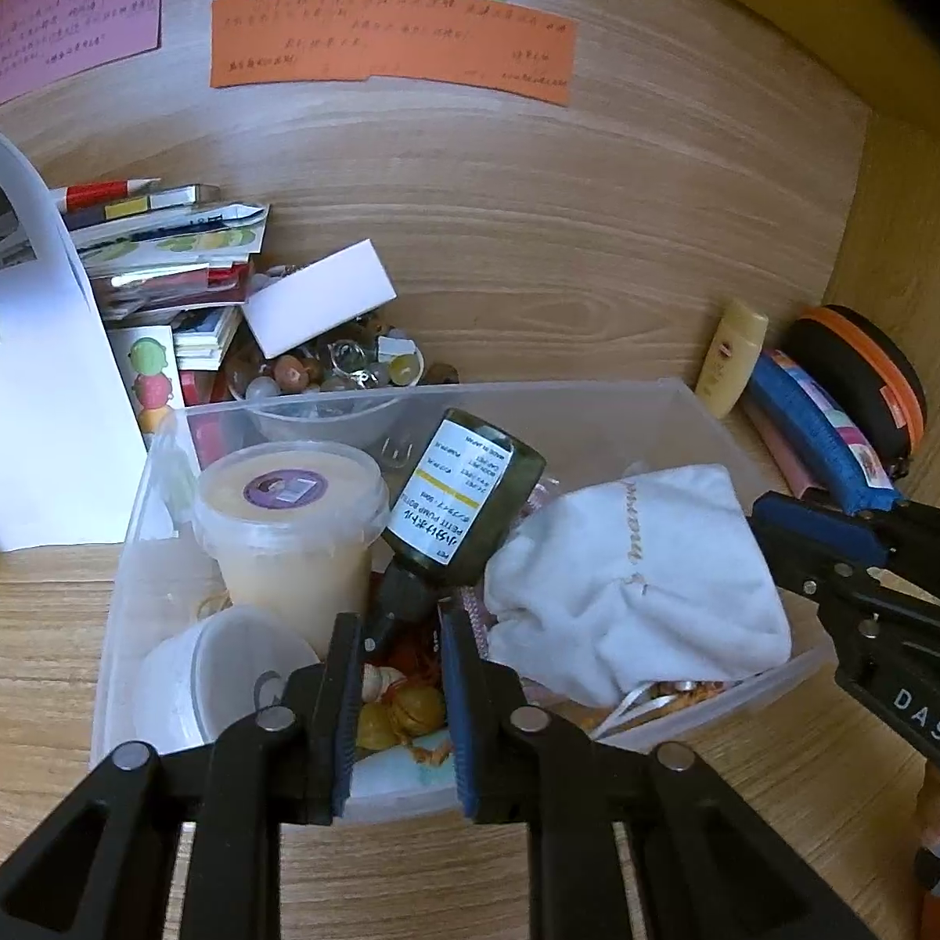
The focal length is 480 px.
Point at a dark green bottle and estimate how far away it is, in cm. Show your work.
Pixel: (473, 482)
Edges: (378, 649), (500, 431)
Apparent size = sqrt((500 - 378)^2 + (649 - 431)^2) = 250 px
Actual size: about 8.7 cm
Distance = focal length * actual size / apparent size = 480 * 8.7 / 250 = 16.7 cm
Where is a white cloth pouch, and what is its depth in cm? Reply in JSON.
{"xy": [629, 585], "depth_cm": 11.9}
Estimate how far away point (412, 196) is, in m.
0.243
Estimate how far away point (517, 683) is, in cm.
9.2
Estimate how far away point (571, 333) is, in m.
0.325
